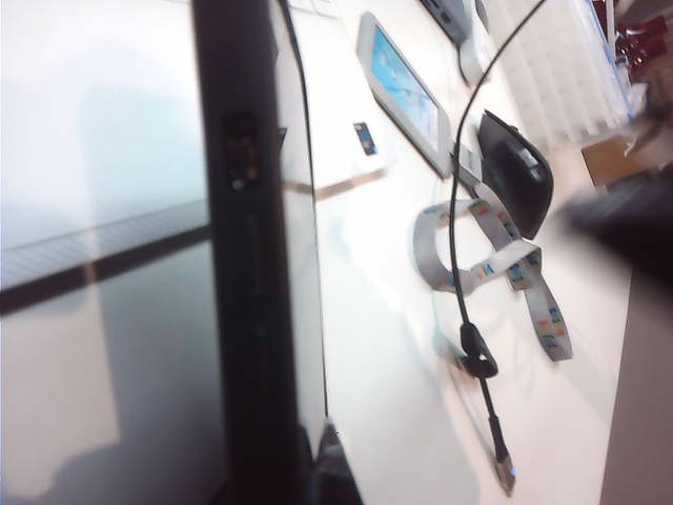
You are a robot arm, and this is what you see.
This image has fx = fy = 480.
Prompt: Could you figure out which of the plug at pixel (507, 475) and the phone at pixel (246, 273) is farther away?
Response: The plug

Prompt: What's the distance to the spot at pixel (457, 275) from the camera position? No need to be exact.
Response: 26 centimeters

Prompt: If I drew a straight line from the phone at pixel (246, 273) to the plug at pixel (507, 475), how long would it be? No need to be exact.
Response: 26 centimeters

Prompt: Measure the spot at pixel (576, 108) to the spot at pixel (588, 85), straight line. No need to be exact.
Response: 3 centimeters

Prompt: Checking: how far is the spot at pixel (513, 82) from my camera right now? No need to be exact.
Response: 62 centimeters

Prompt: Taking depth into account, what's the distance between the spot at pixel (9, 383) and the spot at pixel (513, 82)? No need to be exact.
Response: 65 centimeters

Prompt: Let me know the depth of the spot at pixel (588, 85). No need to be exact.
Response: 58 centimeters

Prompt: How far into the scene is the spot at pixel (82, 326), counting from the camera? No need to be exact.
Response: 11 centimeters

